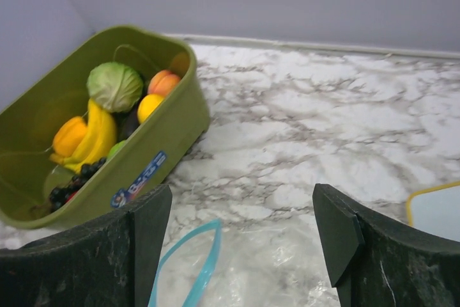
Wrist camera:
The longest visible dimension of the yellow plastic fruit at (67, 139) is 3.3 inches.
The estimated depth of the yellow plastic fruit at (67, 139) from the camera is 21.2 inches.
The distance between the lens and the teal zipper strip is 19.3 inches.
